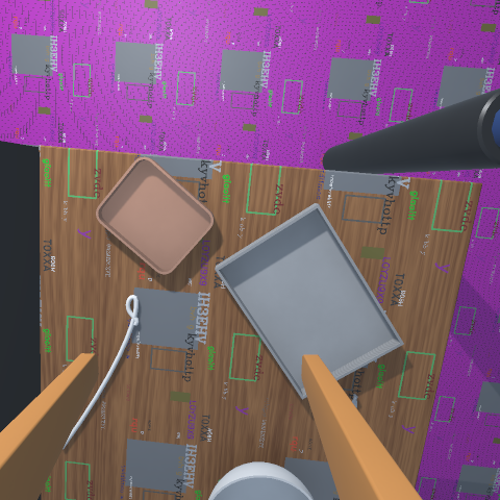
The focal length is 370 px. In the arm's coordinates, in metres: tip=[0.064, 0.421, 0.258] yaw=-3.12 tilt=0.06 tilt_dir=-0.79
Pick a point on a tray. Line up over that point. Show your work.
Tray: at (154, 216)
Spot straight below the gripper: (223, 244)
Offset right in the picture ≈ -0.085 m
Offset up in the picture ≈ 0.036 m
Picture right, in the arm's axes = (cos(yaw), sin(yaw)) = (cos(-3.12), sin(-3.12)) = (-1.000, -0.022)
Picture up, in the arm's axes = (-sin(yaw), cos(yaw)) = (0.022, -1.000)
Move = offset right * picture right + offset up * picture up = -0.085 * (-1.000, -0.022) + 0.036 * (0.022, -1.000) = (0.086, -0.034) m
Target = tip + move = (0.064, 0.421) + (0.086, -0.034) = (0.150, 0.387) m
Length of the move = sqrt(0.086^2 + (-0.034)^2) = 0.092 m
Lined up already (within 0.02 m)? 0.092 >= 0.02, so no
